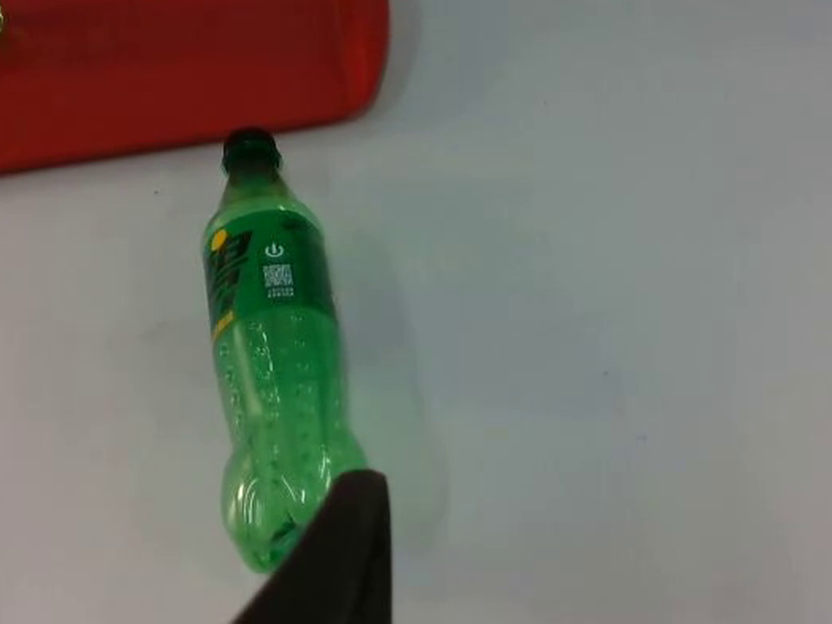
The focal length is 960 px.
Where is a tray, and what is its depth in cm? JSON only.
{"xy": [173, 26], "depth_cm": 64.9}
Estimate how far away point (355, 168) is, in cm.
56.1
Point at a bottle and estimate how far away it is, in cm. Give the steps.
Position in the image: (276, 339)
Opposite edges: (215, 353), (338, 343)
Apparent size = sqrt((338 - 215)^2 + (353 - 343)^2) = 123 px
Actual size ≈ 5.4 cm
Distance from the camera = focal length * actual size / apparent size = 960 * 5.4 / 123 = 42.1 cm
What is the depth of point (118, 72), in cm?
62.0
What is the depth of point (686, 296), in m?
0.49
